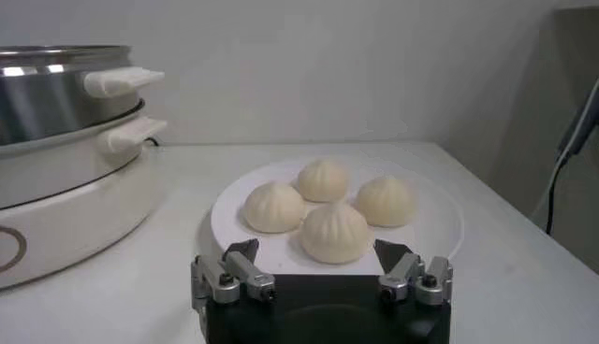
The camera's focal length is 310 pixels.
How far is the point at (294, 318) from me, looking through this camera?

Looks like 13.0 centimeters.

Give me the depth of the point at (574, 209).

Estimated at 71.3 centimeters.

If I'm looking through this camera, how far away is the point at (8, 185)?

Roughly 27.5 centimeters from the viewpoint.

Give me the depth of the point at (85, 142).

Depth: 31.1 centimeters.

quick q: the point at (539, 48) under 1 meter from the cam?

Yes.

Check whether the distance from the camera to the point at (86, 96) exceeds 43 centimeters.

No.

